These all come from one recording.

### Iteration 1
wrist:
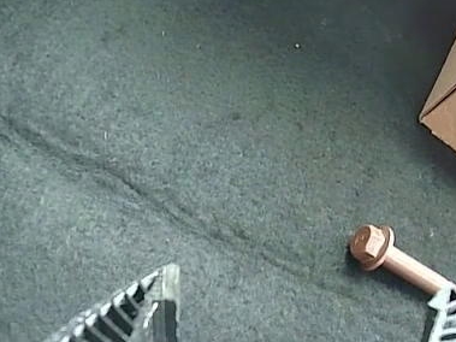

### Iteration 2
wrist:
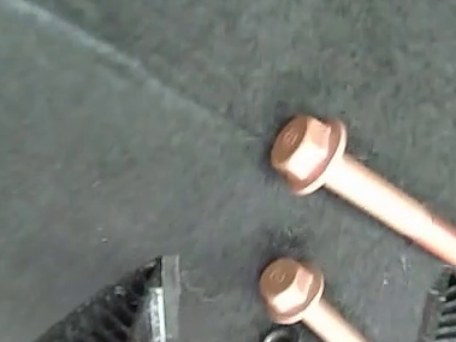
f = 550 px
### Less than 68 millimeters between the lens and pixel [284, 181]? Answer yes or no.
no

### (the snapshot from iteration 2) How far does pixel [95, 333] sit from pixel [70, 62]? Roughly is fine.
61 millimeters

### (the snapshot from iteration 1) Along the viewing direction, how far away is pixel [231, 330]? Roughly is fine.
230 millimeters

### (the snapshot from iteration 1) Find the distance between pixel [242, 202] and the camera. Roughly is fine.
267 millimeters

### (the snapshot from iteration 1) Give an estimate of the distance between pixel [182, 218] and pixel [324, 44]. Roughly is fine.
172 millimeters

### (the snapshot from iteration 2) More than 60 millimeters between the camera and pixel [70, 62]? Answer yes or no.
yes

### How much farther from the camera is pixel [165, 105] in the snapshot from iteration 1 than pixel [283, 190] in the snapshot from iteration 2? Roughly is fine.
143 millimeters

